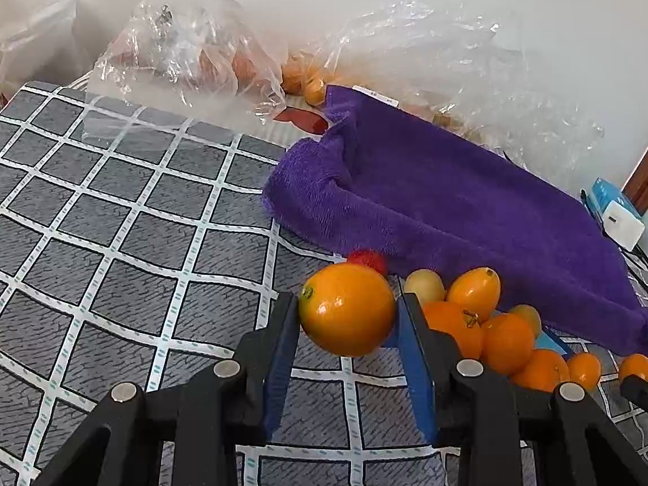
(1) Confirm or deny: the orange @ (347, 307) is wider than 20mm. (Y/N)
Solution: Y
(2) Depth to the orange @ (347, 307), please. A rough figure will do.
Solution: about 106mm
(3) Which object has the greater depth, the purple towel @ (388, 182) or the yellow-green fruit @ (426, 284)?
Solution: the purple towel
